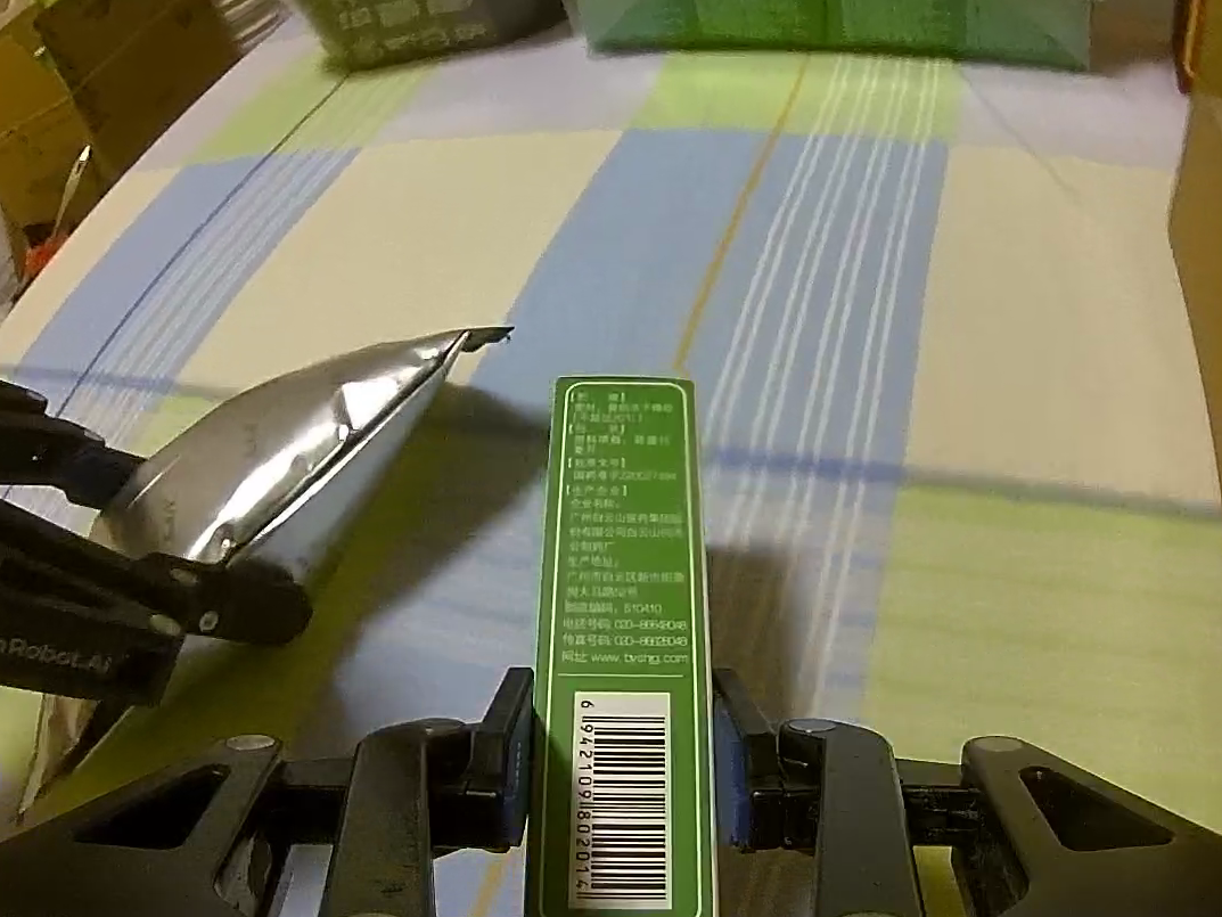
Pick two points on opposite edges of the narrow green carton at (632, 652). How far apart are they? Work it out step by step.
True span ~ 2.3 cm
Opposite edges: (539, 652), (707, 652)
Span in the image = 707 - 539 = 168 px
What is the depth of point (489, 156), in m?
0.377
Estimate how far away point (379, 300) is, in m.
0.329
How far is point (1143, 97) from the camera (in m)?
0.317
